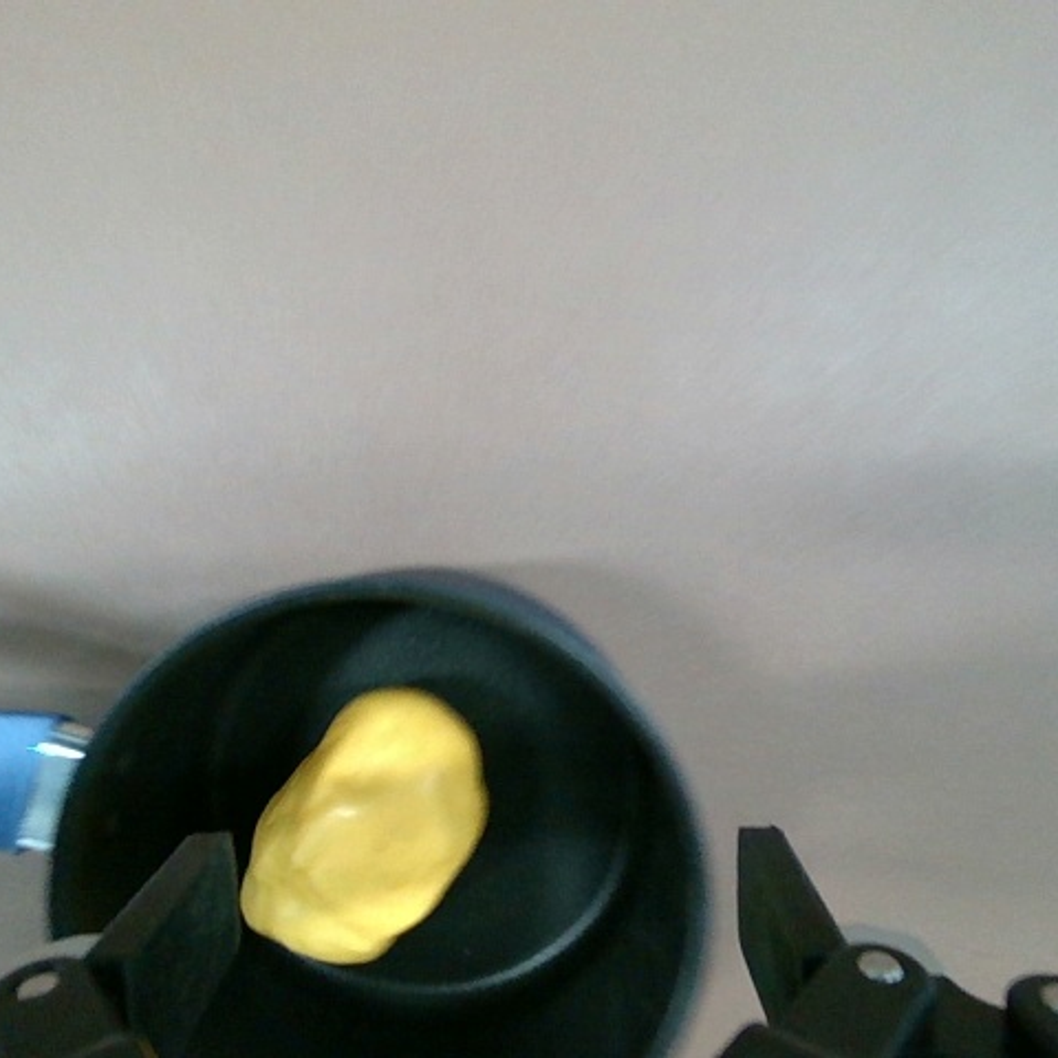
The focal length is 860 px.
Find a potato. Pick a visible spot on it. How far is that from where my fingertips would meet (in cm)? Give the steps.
Where the fingertips would meet: at (487, 843), depth ≈ 16.4 cm
Potato: at (369, 825), depth ≈ 23.4 cm
Forward = object depth - fingertip depth = 23.4 - 16.4 = 7.0 cm
Right of the fingertips ≈ -3.7 cm
Down from the fingertips ≈ 2.1 cm
Total distance = sqrt(forward^2 + right^2 + down^2) = sqrt(7.0^2 + (-3.7)^2 + 2.1^2) = 8.2 cm
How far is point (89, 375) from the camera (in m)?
0.283
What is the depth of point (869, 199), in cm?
27.8
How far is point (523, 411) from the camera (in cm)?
28.3
